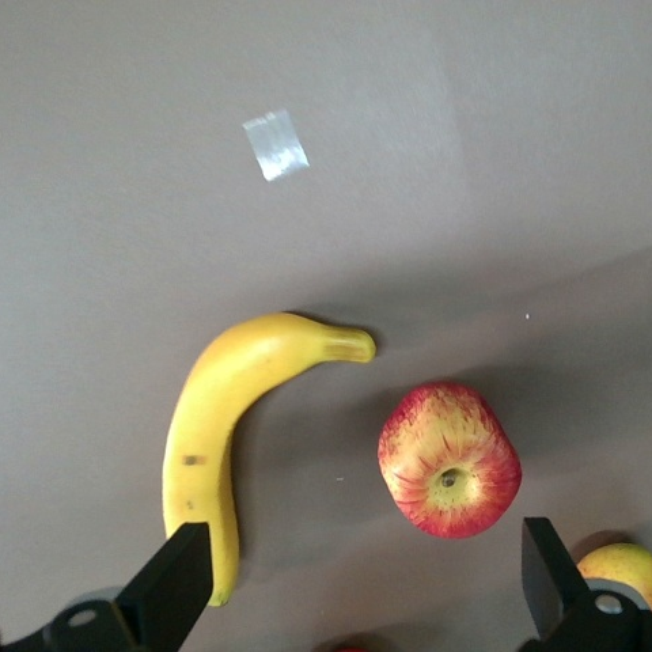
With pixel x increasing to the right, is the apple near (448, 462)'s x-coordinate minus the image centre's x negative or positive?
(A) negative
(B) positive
B
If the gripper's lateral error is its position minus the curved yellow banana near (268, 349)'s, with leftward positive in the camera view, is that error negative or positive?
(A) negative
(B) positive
A
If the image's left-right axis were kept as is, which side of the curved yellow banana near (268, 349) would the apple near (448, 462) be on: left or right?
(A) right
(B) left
A
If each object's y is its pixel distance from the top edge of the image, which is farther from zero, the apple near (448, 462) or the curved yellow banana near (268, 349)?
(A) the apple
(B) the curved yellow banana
A
